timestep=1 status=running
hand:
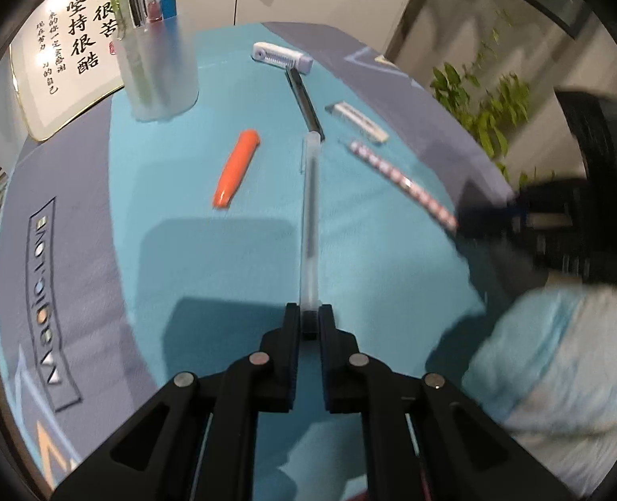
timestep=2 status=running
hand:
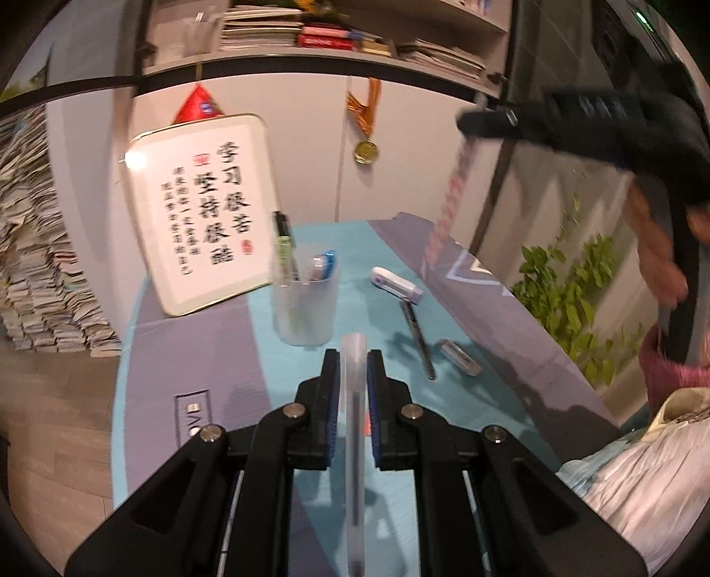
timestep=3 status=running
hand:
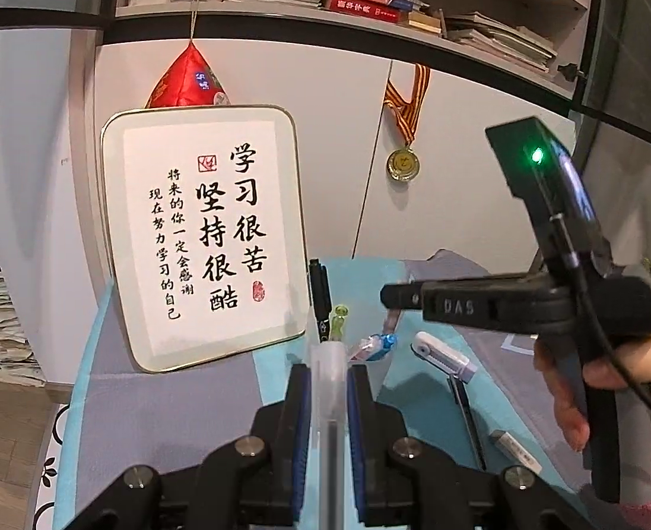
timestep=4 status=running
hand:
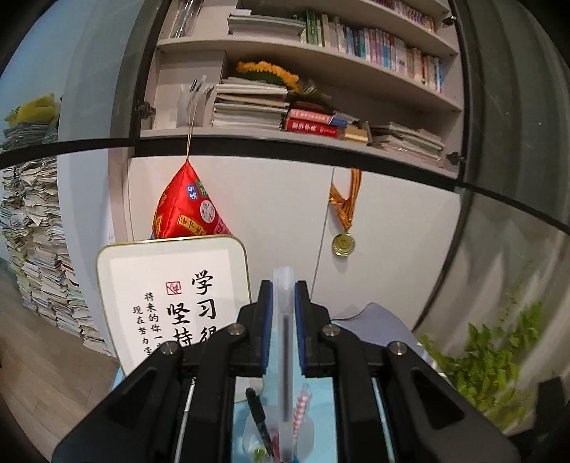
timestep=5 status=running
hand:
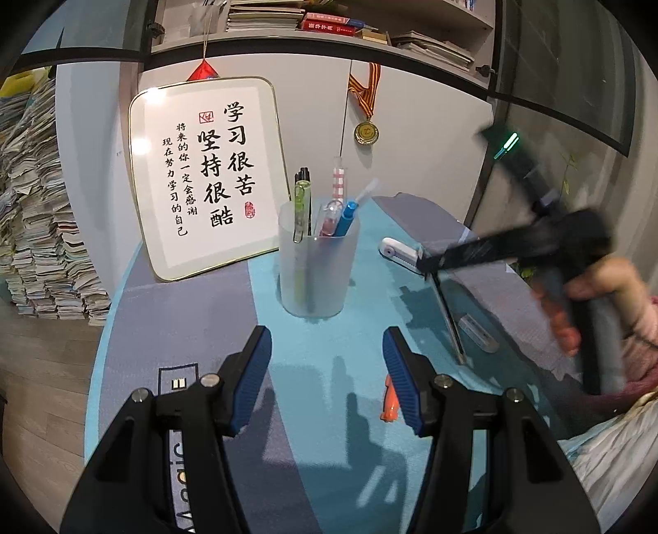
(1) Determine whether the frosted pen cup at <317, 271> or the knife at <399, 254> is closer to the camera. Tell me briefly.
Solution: The frosted pen cup, I think.
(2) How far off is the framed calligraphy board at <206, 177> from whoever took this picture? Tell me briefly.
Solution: Roughly 25.3 centimetres from the viewpoint.
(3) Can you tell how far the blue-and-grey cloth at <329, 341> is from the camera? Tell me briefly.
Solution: About 22.4 centimetres from the camera.
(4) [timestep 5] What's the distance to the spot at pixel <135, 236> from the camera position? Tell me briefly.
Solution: Estimated at 51.3 centimetres.
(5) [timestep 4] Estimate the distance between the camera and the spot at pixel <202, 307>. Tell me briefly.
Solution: 23.6 centimetres or so.
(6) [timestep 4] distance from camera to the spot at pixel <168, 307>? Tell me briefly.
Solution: Close to 21.7 centimetres.
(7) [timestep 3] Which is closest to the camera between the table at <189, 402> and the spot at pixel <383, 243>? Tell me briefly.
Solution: It looks like the table at <189, 402> is nearer.
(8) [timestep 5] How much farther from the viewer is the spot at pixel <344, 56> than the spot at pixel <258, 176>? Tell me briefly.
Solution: The gap is 16.7 centimetres.
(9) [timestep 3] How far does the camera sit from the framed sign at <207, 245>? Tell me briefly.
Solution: Maybe 32.3 centimetres.
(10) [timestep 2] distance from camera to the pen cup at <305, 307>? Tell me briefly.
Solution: The pen cup at <305, 307> sits about 25.4 centimetres away.
